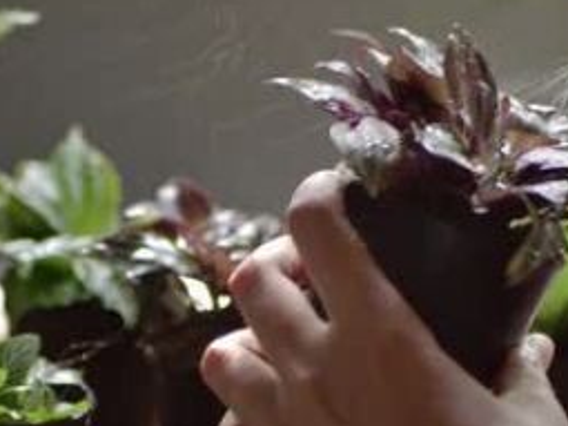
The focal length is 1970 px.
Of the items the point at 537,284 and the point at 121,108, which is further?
the point at 121,108

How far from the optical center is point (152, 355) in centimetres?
93

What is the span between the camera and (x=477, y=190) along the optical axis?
69 centimetres

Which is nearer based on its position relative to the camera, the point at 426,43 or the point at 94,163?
the point at 426,43

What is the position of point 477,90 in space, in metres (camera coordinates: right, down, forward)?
(0.07, -0.04, 0.71)

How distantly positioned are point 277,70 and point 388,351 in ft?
0.60

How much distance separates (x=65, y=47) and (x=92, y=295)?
0.41 feet

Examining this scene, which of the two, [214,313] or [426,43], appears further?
[214,313]

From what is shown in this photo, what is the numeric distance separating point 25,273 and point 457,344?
0.37 meters

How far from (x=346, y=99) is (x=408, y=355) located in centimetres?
13

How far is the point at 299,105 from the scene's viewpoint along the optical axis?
753mm

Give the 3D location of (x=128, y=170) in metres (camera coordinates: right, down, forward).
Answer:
(-0.08, -0.02, 1.06)

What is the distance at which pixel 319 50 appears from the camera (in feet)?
2.49

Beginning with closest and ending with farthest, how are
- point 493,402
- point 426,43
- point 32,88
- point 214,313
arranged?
point 493,402
point 426,43
point 214,313
point 32,88

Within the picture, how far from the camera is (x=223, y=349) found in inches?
26.2

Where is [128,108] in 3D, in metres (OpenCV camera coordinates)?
(-0.08, -0.05, 0.99)

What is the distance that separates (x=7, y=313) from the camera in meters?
1.01

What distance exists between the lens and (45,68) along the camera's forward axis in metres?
1.03

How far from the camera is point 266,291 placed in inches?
25.7

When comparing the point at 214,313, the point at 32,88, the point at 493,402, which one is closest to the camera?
the point at 493,402

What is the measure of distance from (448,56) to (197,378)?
0.25m

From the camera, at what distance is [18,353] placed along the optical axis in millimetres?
850

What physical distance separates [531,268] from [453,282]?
28 mm
